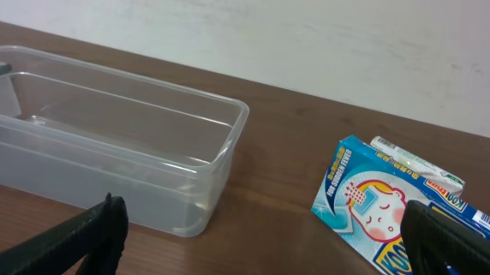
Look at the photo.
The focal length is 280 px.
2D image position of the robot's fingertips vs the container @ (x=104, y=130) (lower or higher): Lower.
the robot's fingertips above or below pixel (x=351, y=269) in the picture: Above.
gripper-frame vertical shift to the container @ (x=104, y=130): Down 0.096 m.
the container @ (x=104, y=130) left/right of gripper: Left.
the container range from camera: 0.371 m.
